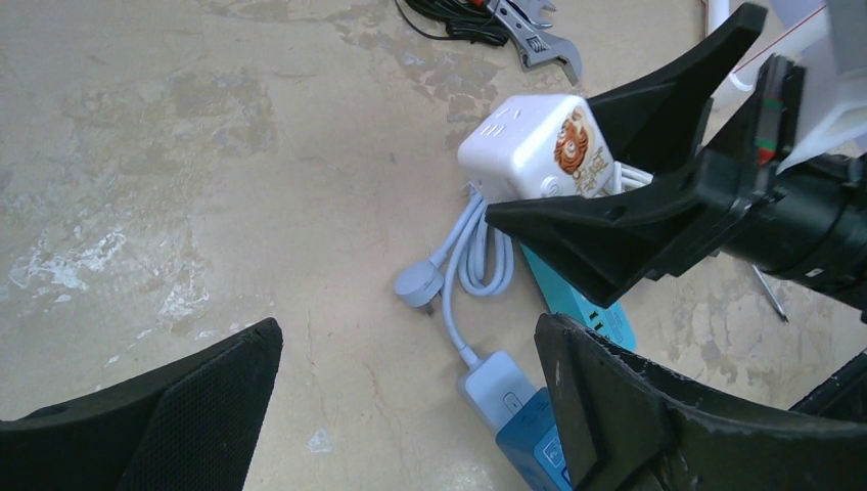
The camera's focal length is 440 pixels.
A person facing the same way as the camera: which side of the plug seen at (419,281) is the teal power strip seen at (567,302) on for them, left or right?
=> Right
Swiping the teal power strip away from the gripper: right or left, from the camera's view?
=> Right
